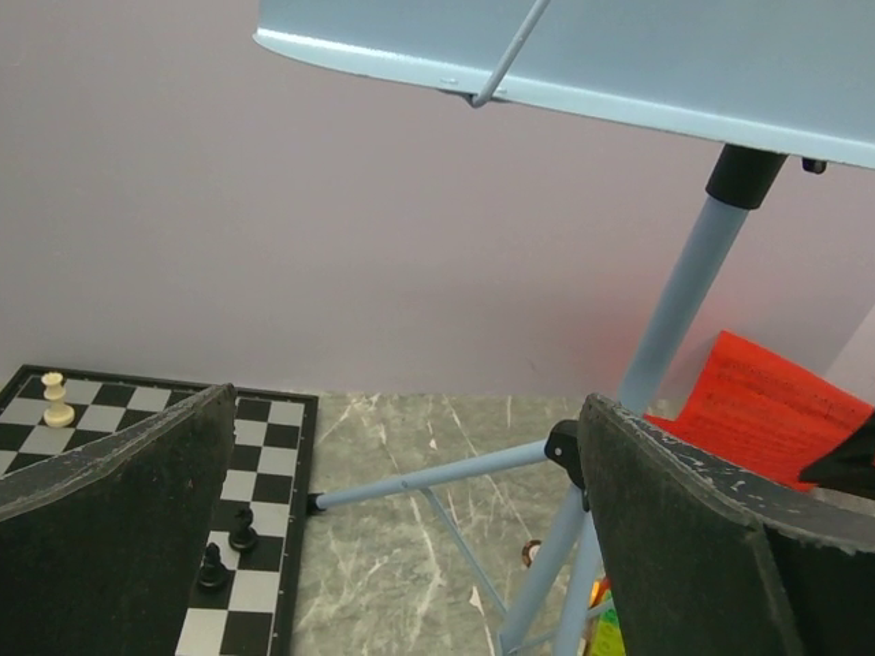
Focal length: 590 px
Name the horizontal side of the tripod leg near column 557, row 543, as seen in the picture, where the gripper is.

left

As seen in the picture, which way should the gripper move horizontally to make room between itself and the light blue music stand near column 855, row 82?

left

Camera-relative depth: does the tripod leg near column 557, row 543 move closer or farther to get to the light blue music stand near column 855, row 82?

closer

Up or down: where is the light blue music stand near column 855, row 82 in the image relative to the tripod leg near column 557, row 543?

up

